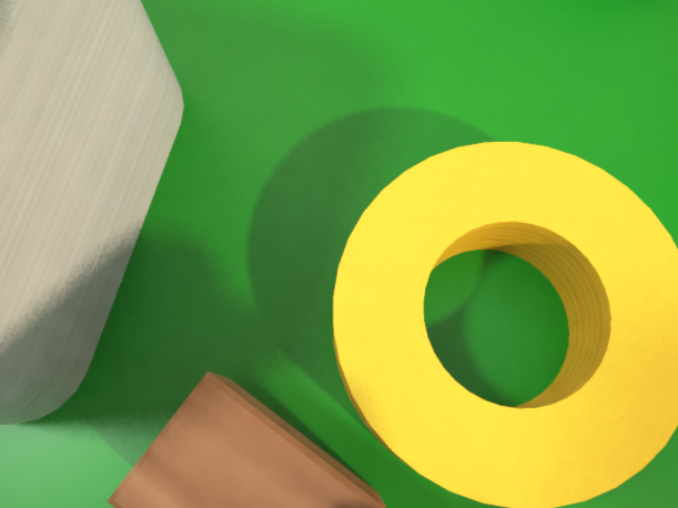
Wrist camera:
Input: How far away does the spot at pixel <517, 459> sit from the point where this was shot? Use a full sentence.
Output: Looking through the camera, the spot at pixel <517, 459> is about 3.9 inches away.
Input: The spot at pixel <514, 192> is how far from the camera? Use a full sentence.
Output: The spot at pixel <514, 192> appears at a camera distance of 4.3 inches.
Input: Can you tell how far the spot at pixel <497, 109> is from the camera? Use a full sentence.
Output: The spot at pixel <497, 109> is at a depth of 5.3 inches.
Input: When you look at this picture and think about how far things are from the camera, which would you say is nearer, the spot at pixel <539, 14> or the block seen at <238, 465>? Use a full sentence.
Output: Of the block seen at <238, 465> and the spot at pixel <539, 14>, the one nearer the lens is the block seen at <238, 465>.
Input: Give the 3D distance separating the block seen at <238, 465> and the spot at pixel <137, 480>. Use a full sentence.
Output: The direct distance between the block seen at <238, 465> and the spot at pixel <137, 480> works out to 0.6 inches.
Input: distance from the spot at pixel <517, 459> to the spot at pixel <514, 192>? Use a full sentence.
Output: The 3D distance between the spot at pixel <517, 459> and the spot at pixel <514, 192> comes to 1.8 inches.
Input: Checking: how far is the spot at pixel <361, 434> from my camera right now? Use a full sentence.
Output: The image puts the spot at pixel <361, 434> at a depth of 4.6 inches.
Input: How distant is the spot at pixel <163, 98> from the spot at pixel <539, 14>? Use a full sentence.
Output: The real-world distance between the spot at pixel <539, 14> and the spot at pixel <163, 98> is approximately 3.4 inches.
